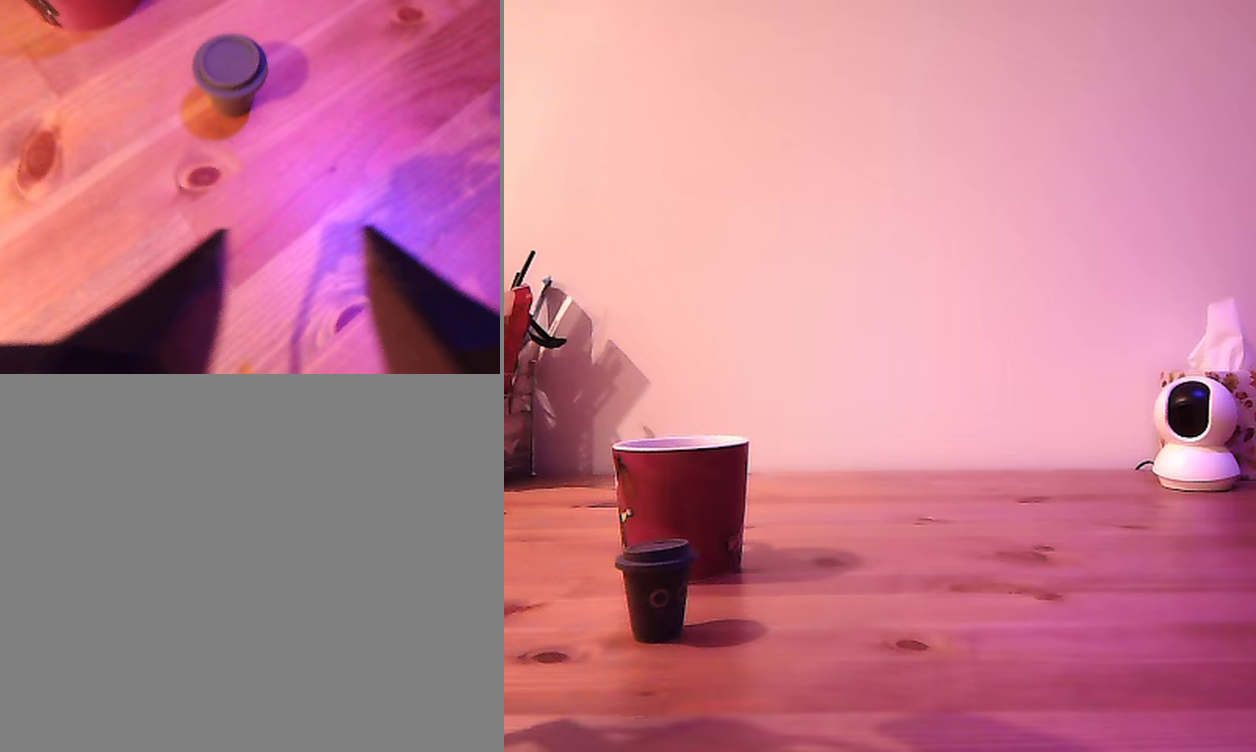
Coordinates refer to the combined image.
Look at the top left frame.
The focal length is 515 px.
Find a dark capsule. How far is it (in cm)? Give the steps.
Position in the image: (231, 73)
Opposite edges: (212, 101), (246, 36)
Size in the image = sqrt((246 - 212)**2 + (101 - 36)**2) = 73 px
Real size ~ 3.5 cm
Distance = focal length * real size / size in the image = 515 * 3.5 / 73 = 24.7 cm
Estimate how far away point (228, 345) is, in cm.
23.4
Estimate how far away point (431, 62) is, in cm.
29.9
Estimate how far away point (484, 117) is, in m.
0.286
